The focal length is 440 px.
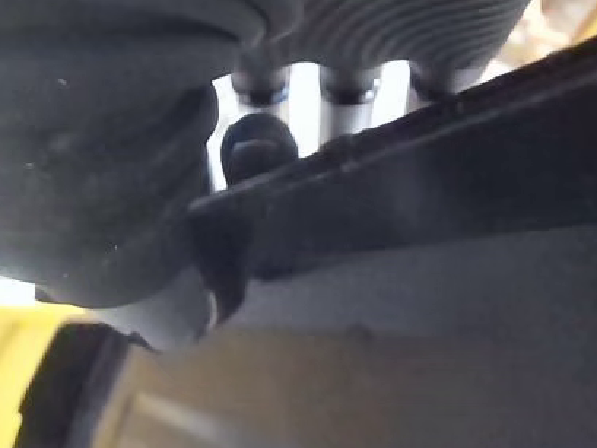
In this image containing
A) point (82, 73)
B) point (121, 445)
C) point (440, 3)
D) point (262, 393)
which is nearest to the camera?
point (82, 73)

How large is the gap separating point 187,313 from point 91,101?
0.163 feet

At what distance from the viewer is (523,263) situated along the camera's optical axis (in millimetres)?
70

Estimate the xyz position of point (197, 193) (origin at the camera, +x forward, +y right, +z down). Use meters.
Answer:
(0.081, -0.019, -0.006)

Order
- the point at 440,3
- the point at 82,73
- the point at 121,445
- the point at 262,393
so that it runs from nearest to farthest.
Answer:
the point at 82,73 < the point at 440,3 < the point at 262,393 < the point at 121,445

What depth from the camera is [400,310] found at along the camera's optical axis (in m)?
0.081

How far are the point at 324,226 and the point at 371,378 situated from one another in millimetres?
31

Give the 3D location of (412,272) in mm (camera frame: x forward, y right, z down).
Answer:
(79, 20, 9)

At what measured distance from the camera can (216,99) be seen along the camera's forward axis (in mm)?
75

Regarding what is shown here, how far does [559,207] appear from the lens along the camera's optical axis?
6.6 cm

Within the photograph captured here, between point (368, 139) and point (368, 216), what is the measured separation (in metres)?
0.014

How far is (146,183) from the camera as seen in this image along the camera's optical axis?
0.211 feet

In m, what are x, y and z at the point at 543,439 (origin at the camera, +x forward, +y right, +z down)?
(0.068, 0.037, 0.033)

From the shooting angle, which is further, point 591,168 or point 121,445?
point 121,445

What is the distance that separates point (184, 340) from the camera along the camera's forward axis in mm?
92

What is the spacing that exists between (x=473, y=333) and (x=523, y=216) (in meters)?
0.021

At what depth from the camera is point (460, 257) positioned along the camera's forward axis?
0.074 meters

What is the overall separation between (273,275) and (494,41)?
6.4cm

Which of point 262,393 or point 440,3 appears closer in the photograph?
point 440,3

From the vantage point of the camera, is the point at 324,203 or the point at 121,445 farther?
the point at 121,445

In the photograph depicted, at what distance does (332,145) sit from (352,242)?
0.063ft

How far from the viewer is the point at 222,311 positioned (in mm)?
103

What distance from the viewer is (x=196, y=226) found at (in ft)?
0.309
